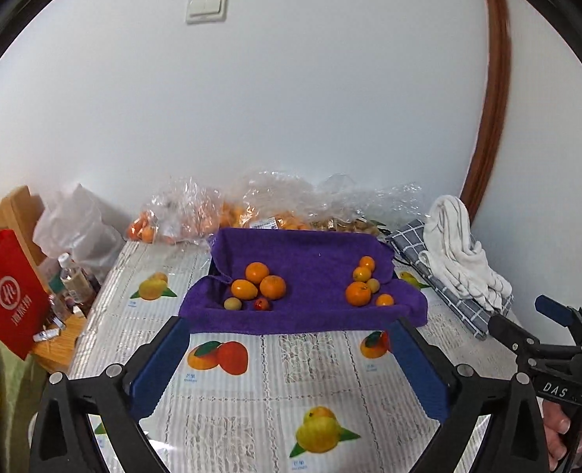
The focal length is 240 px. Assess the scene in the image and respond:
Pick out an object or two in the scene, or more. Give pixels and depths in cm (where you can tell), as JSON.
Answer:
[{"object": "purple towel-lined tray", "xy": [313, 268], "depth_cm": 44.9}, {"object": "grey checked cloth", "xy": [455, 299], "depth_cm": 37.5}, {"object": "red paper bag", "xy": [9, 292]}]

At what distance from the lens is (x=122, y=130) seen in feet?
1.450

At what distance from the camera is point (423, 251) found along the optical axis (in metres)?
0.456

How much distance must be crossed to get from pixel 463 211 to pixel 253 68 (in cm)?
54.7

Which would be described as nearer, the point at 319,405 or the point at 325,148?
the point at 319,405

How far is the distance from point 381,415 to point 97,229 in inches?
26.67

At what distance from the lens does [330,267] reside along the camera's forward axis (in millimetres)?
457

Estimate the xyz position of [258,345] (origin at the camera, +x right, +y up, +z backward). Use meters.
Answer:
(-0.046, -0.152, -0.311)

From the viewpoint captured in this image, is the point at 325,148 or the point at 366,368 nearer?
the point at 366,368

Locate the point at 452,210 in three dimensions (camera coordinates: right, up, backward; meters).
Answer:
(0.356, 0.063, -0.443)

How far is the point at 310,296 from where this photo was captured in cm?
39.1

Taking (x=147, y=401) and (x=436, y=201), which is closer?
(x=147, y=401)

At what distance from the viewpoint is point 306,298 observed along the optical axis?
0.388m

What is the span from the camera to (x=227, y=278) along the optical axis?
382 mm

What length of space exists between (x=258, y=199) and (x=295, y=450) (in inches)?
17.94

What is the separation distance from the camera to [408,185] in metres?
0.536

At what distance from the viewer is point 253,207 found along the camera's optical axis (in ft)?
1.661

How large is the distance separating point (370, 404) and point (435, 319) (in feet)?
0.709
